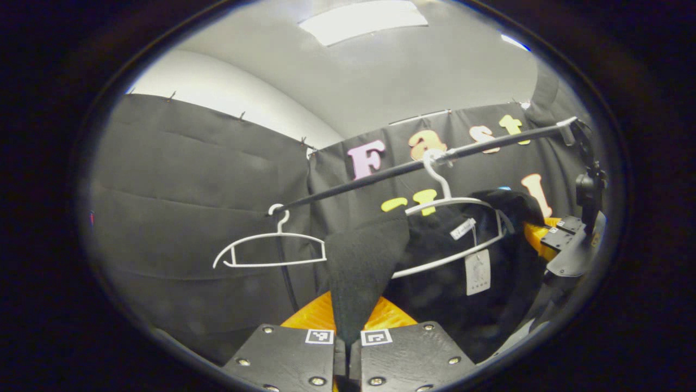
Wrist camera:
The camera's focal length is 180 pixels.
- Nearer to camera: point (457, 283), or point (275, 294)? Answer in JSON.
- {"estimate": "point (457, 283)"}
- When you look at this photo, can you tell me which of the two, point (222, 227) or point (370, 212), is positioned farther away from the camera that took it? Answer in JSON.
- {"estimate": "point (370, 212)"}
- How far from the camera would you say point (310, 97) is? Answer in millimetres. Answer in JSON.
- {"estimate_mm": 2182}
- Out of point (452, 105) and point (259, 152), which is closer in? Answer in JSON.
- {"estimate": "point (259, 152)"}
